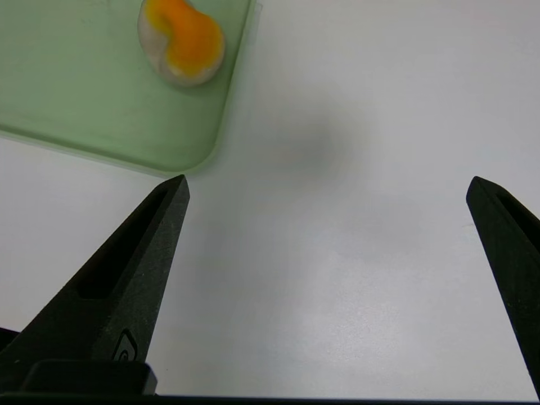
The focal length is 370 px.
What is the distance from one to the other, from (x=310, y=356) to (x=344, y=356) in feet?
0.085

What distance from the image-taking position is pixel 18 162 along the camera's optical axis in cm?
28.6

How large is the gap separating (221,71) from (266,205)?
4.14 inches

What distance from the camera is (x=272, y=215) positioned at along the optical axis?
0.274 metres

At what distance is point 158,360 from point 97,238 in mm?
103

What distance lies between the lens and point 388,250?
0.881ft

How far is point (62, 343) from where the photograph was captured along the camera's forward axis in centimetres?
6.5

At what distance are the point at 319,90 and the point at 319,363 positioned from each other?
0.675 feet

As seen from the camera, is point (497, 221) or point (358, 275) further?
point (358, 275)

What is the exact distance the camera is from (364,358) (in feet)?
0.884

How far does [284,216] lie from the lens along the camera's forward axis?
273 millimetres

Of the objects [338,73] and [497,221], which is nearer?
[497,221]

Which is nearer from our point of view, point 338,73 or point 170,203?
point 170,203

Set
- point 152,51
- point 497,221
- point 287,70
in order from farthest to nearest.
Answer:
point 287,70, point 152,51, point 497,221

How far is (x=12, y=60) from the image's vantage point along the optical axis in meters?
0.284

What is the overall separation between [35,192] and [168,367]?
0.166 meters

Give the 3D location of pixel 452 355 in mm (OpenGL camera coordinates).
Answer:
(139, -116, -265)

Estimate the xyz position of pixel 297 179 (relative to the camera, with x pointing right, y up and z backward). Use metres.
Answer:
(0.021, 0.017, -0.273)

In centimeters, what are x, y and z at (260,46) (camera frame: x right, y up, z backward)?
(-0.7, 11.7, -27.5)

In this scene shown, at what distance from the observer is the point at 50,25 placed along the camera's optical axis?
28.2 centimetres

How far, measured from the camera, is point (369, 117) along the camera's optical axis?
0.269 m

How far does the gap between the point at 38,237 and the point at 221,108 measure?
0.553 feet

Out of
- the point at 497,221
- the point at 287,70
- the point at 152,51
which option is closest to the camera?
the point at 497,221
